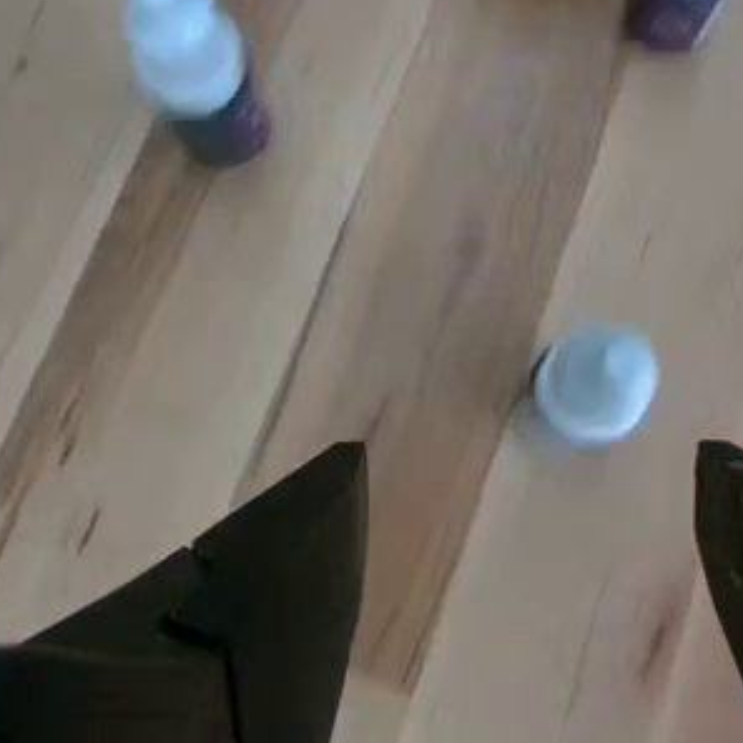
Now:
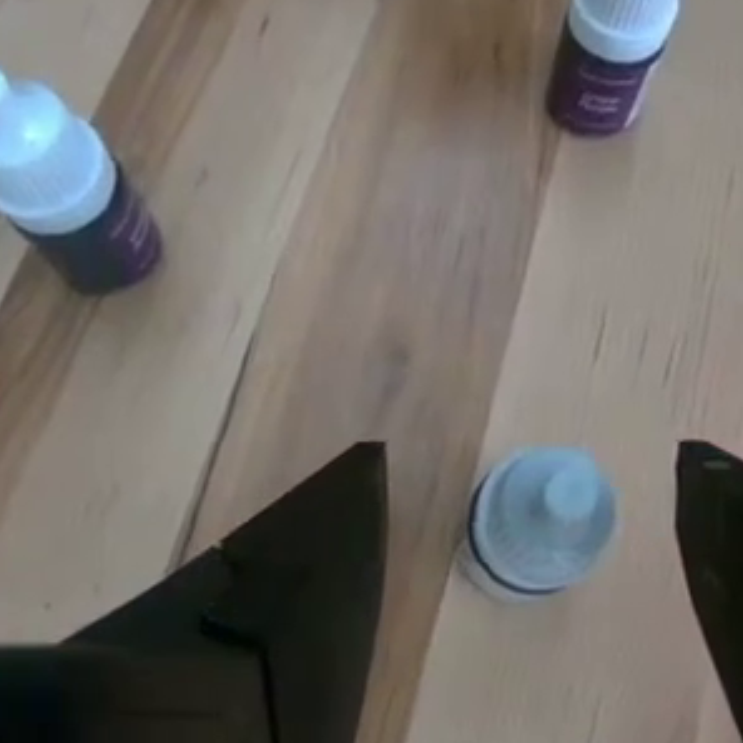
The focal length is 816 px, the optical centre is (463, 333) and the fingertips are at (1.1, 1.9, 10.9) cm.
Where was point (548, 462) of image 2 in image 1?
[602, 337]
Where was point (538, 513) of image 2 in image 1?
[594, 375]
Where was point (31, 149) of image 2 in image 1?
[187, 44]
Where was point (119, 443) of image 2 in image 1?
[231, 301]
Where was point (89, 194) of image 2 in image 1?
[223, 83]
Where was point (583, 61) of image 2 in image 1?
out of view
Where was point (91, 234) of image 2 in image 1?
[220, 118]
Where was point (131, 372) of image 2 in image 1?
[243, 240]
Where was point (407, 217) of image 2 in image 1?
[487, 119]
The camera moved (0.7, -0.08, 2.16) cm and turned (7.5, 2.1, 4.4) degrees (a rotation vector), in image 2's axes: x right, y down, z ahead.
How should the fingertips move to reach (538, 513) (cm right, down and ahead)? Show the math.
Same point in image 1: (594, 375)
Lens distortion: small
Corrected for the turn = (594, 375) rotated by (-7.5, -2.1, -4.4) degrees = (572, 474)
Parallax in y = 474 − 513 = -39 px
Pixels from centre = 474 − 333 = 141 px
Depth = (focal length × move down − pixels from centre × move ahead) / parallax = (816 × (-0.08) − 141 × 2.16) / (-39) = (-65.28 − 304.56) / (-39) = -369.84 / (-39) = 9.5 cm
Right of the camera = (x − centre x) × depth / focal length = (538 − 463) × 9.5 / 816 = 0.9 cm
Down from the camera = (y − centre y) × depth / focal length = (513 − 333) × 9.5 / 816 = 2.1 cm
Offset = (right, down, depth) − fingertips = (0.9, 2.1, 9.5) − (1.1, 1.9, 10.9) = (-0.2, 0.2, -1.4) cm
If I closed now, would that point be between the fingertips? yes
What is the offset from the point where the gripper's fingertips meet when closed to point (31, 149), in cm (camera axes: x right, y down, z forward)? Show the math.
Same point in image 1: (187, 44)
Lens distortion: small
Corrected for the turn = (187, 44) rotated by (-7.5, -2.1, -4.4) degrees = (147, 179)
Parallax in x = 147 − 31 = 116 px
Pixels from centre = 147 − 463 = -316 px
Depth = (focal length × move right − pixels from centre × move ahead) / parallax = (816 × 0.7 − (-316) × 2.16) / 116 = (571.2 − (-682.56)) / 116 = 1253.76 / 116 = 10.8 cm
Right of the camera = (x − centre x) × depth / focal length = (31 − 463) × 10.8 / 816 = -5.7 cm
Down from the camera = (y − centre y) × depth / focal length = (149 − 333) × 10.8 / 816 = -2.4 cm
Offset = (right, down, depth) − fingertips = (-5.7, -2.4, 10.8) − (1.1, 1.9, 10.9) = (-6.8, -4.3, -0.1) cm
If I closed now, would that point be between the fingertips? no
